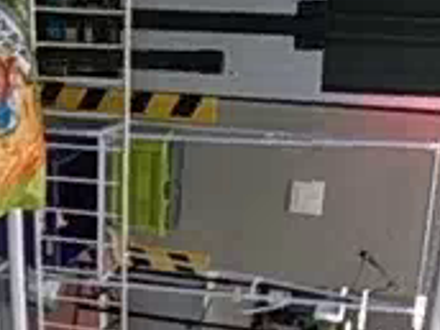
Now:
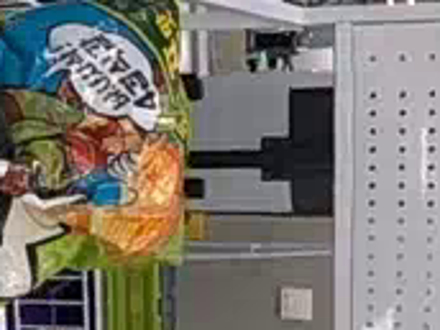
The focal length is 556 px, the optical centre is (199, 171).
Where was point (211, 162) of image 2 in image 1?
[237, 26]
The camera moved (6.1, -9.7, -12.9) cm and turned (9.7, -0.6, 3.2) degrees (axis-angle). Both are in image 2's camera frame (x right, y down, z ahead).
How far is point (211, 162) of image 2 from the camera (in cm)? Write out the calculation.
Same point in image 1: (237, 26)
Lens distortion: small
Corrected for the turn = (237, 26) rotated by (-9.7, 0.6, -3.2) degrees = (236, 121)
Disparity in y = 121 - 162 = -41 px
Pixels from centre = 121 - 171 = -50 px
Depth = (focal length · move down - pixels from centre · move ahead) / disparity = (556 · (-9.7) - (-50) · (-12.9)) / (-41) = (-5393.2 - 645) / (-41) = -6038.2 / (-41) = 147.3 cm
